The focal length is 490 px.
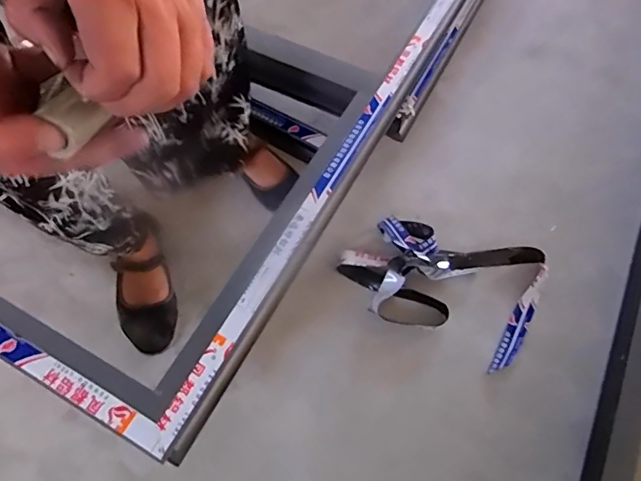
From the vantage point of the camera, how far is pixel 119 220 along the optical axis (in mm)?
721

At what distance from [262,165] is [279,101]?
0.663ft

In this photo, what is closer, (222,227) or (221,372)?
(221,372)

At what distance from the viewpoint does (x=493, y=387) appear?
2.546ft

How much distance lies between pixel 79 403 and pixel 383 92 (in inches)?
24.54

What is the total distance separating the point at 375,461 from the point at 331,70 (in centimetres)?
62.3

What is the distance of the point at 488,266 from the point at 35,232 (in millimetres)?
826

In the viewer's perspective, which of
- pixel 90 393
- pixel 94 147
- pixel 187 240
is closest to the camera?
pixel 94 147

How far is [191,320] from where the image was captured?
842 millimetres

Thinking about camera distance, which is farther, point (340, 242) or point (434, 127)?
point (434, 127)

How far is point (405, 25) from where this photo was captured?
123.2 centimetres

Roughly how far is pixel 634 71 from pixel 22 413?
4.472 ft

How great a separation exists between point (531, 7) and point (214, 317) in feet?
3.81

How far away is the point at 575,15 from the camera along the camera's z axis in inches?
49.31

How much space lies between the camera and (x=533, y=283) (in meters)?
0.84

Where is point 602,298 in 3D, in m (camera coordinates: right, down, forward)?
(0.468, 0.096, 0.813)

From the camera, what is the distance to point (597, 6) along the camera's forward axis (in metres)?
1.26

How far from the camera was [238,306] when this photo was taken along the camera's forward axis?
0.64 m

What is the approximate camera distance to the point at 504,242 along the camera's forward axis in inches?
34.56

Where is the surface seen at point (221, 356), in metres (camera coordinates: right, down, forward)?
(-0.123, 0.144, 0.608)

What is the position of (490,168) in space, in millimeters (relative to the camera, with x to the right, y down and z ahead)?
(333, -140, 959)

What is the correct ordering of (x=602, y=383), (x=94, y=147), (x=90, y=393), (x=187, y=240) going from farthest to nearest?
(x=187, y=240)
(x=602, y=383)
(x=90, y=393)
(x=94, y=147)

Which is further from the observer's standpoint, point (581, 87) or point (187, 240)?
point (581, 87)
